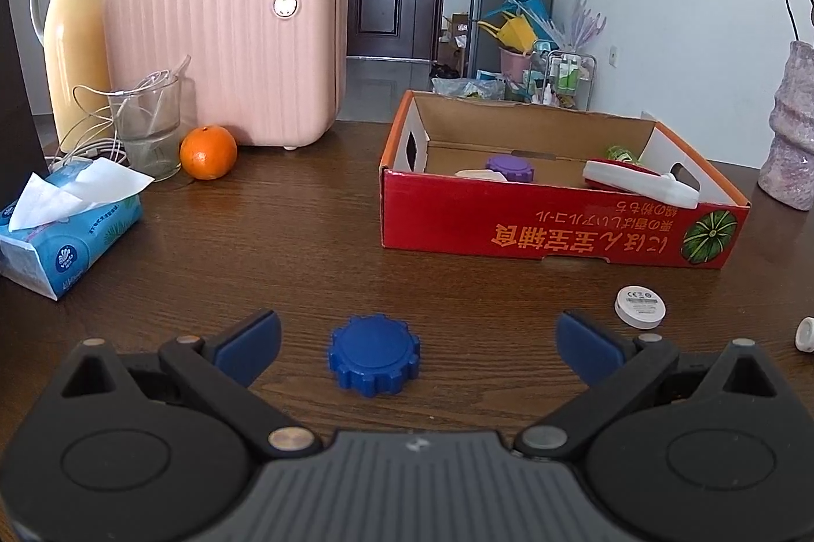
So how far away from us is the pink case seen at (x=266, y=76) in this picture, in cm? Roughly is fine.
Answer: ~44cm
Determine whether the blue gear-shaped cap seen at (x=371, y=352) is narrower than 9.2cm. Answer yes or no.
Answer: yes
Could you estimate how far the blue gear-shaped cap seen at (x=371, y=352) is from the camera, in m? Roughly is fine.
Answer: ~0.23m
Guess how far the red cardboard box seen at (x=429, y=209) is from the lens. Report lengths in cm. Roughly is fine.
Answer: ~32cm
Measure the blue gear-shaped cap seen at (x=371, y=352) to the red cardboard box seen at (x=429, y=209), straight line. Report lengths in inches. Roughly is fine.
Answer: ~5in
